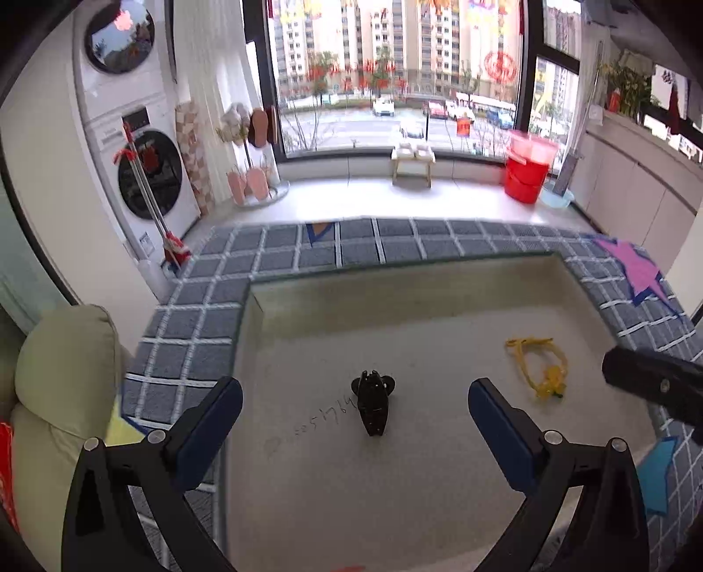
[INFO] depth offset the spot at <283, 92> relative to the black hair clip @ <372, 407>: 47.9 inches
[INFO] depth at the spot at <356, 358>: 7.4 inches
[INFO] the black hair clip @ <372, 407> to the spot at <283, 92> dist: 76.6 inches
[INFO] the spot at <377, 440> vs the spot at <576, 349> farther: the spot at <576, 349>
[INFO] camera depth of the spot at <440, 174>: 66.2 inches
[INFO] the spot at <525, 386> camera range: 6.3 inches
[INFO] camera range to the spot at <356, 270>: 8.2 inches
